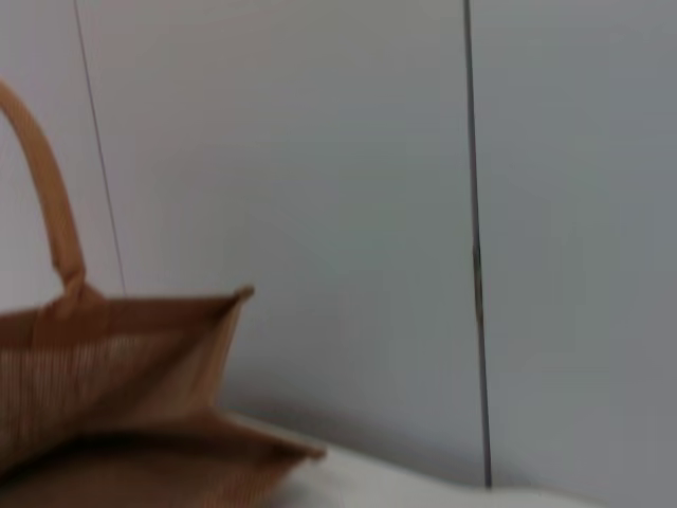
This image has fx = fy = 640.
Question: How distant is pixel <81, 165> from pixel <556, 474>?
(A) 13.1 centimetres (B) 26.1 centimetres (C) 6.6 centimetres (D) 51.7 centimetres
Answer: (D) 51.7 centimetres

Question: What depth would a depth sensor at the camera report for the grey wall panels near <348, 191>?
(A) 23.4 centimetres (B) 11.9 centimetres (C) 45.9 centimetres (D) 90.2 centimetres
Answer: (C) 45.9 centimetres

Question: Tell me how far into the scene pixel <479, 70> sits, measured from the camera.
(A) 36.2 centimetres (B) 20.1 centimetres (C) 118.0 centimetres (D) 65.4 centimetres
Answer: (A) 36.2 centimetres

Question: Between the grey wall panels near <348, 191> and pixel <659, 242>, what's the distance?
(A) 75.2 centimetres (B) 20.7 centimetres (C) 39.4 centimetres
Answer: (B) 20.7 centimetres

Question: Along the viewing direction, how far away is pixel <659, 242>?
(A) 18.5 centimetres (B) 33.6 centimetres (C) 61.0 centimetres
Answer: (B) 33.6 centimetres

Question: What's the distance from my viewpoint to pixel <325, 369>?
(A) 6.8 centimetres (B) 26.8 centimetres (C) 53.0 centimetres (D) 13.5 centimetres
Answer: (C) 53.0 centimetres

